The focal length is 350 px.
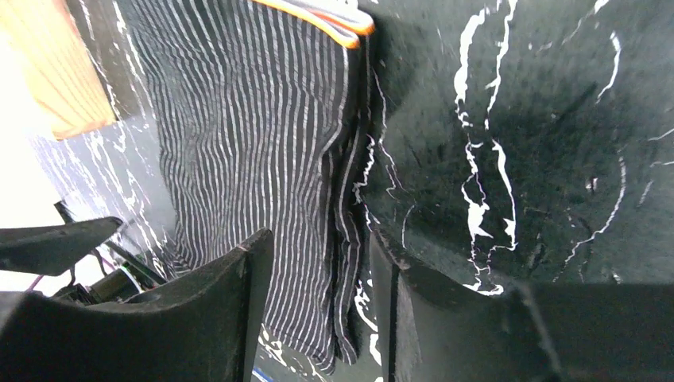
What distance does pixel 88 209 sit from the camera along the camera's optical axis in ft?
1.828

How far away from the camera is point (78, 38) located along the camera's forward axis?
268mm

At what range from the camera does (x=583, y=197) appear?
0.108m

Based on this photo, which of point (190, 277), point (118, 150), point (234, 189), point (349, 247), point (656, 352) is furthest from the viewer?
point (118, 150)

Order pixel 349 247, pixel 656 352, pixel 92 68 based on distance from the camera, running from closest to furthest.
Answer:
pixel 656 352, pixel 349 247, pixel 92 68

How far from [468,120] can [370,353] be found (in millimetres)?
178

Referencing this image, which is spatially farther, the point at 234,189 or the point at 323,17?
the point at 234,189

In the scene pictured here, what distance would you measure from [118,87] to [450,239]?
277 mm

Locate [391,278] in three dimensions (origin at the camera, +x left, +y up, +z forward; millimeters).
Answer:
(-14, -22, 92)

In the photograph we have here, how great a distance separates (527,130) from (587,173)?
22mm

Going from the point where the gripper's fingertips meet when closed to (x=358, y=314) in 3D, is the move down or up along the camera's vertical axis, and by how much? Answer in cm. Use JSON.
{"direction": "down", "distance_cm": 5.9}

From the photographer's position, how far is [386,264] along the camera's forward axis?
0.100 m

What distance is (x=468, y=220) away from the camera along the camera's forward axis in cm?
13.7

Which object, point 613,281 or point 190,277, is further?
point 613,281

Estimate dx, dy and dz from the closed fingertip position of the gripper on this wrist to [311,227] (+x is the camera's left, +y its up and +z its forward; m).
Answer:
(0.007, -0.001, 0.046)

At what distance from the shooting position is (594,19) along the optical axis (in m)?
0.087

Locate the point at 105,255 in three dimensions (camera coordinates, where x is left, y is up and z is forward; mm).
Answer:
(423, -110, 621)

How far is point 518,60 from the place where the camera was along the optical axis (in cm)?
10.1

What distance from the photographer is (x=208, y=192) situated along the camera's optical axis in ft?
0.845

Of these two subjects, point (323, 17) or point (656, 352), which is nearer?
point (656, 352)

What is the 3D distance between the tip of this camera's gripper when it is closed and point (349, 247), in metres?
0.039

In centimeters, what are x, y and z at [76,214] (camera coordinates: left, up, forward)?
(49.3, -3.8, 64.4)

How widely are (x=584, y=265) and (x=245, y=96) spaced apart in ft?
0.542

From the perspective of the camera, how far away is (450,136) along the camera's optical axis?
12.5 centimetres

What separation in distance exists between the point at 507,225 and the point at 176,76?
199 mm

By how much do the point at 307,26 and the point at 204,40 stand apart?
0.243 ft

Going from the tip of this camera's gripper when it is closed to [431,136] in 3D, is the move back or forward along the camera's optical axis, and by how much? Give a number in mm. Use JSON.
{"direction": "back", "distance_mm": 20}
